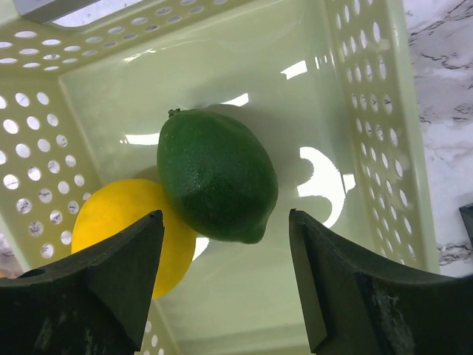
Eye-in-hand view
The forward offset of the pale green slotted plastic basket at pixel <318, 74> from the gripper's fingertips along the gripper's axis is 0.09 m.
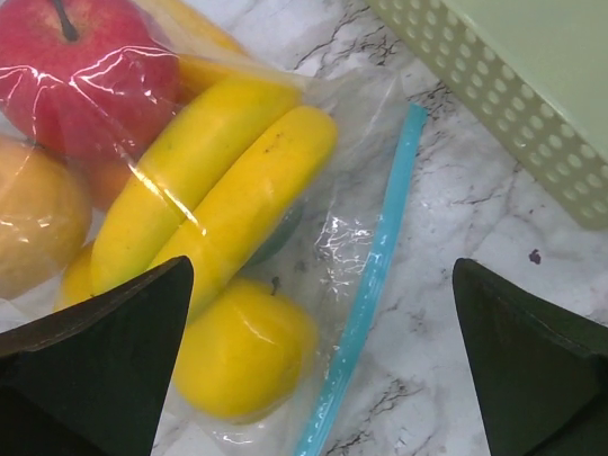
The forward offset of the red toy apple at pixel <79, 74> from the gripper's fingertips along the gripper's axis is 0.07 m.
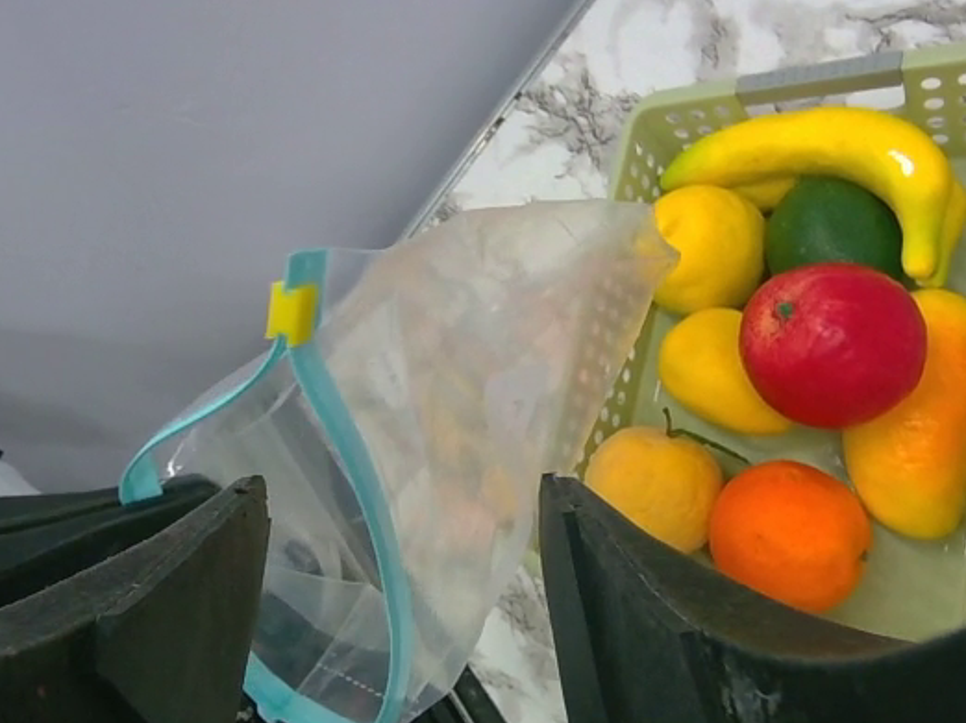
The forward offset of the basket at pixel <920, 590> from the gripper's fingertips along the gripper's axis is 0.07 m.
